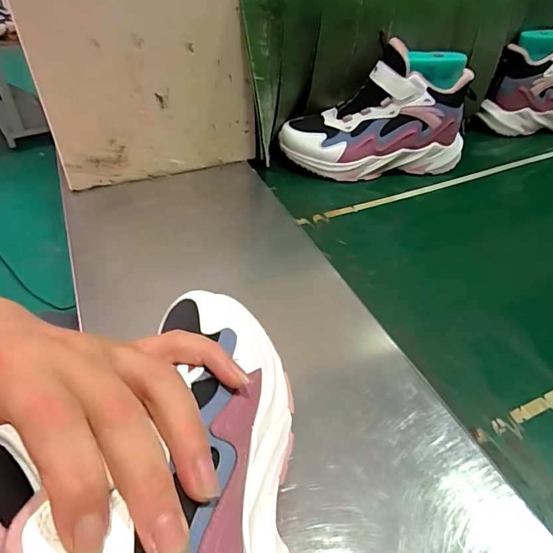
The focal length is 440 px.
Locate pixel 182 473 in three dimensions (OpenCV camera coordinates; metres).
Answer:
(-0.035, 0.074, 0.166)

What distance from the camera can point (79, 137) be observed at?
51.5 centimetres

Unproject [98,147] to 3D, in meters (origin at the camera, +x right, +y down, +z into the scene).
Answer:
(-0.207, -0.150, 0.526)

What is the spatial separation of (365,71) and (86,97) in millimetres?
354

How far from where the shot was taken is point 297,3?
51.7cm

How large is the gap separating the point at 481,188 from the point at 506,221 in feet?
0.728

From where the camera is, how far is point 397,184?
634 mm

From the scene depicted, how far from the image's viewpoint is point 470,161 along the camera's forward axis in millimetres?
777

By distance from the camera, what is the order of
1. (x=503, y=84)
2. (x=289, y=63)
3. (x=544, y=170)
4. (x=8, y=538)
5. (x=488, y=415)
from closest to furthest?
(x=8, y=538) → (x=488, y=415) → (x=289, y=63) → (x=503, y=84) → (x=544, y=170)

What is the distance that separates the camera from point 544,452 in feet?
1.076

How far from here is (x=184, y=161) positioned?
579 millimetres

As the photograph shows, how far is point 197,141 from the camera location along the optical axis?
22.53 inches

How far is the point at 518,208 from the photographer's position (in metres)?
0.929

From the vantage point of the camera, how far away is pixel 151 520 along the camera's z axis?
0.146 m

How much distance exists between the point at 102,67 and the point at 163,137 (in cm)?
9.5

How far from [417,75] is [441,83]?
40mm

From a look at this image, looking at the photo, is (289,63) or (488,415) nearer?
(488,415)

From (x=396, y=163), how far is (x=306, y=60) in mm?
182

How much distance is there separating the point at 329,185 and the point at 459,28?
27.8 centimetres

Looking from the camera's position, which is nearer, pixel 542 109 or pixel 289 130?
pixel 289 130

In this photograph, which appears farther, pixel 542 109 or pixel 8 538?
pixel 542 109

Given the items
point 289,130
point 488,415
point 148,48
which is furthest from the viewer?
point 289,130

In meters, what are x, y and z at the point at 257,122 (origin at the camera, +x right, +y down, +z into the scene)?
(-0.023, -0.192, 0.561)
